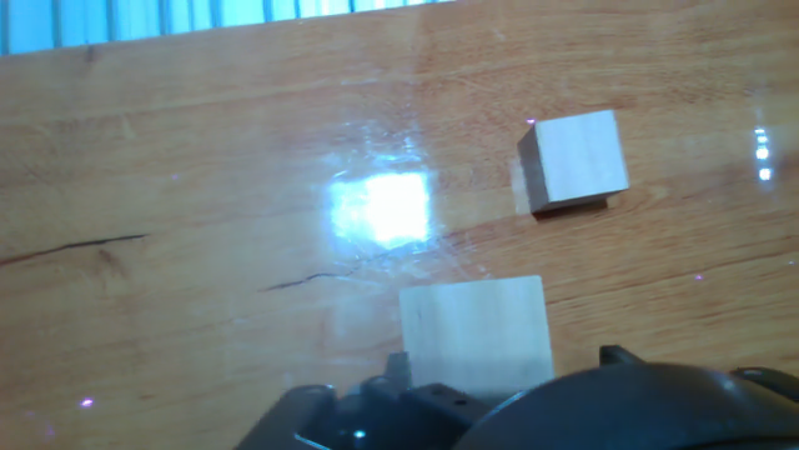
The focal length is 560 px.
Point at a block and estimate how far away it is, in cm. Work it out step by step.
Pixel: (569, 145)
Edge pixels: (523, 170), (620, 150)
Size in the image = √((620 − 523)² + (170 − 150)²) = 99 px
Physical size ≈ 7.4 cm
Distance from the camera = focal length × physical size / size in the image = 560 × 7.4 / 99 = 41.9 cm
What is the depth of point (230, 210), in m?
0.463
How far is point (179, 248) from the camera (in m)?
0.459
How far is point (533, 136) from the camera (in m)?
0.424
